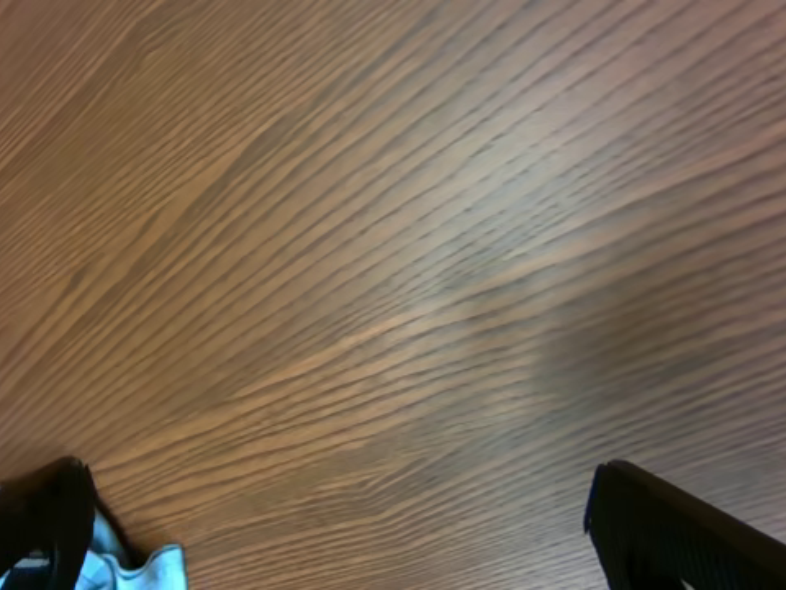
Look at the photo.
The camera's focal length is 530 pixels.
Operator: What translation, sideways and vertical only, points the jaws at the blue cloth seen at x=107, y=554?
Robot: 6.2 inches to the left; 9.2 inches down.
Operator: What's the approach-axis offset to the blue cloth seen at x=107, y=554 from the fingertips?
Robot: 6.9 inches.
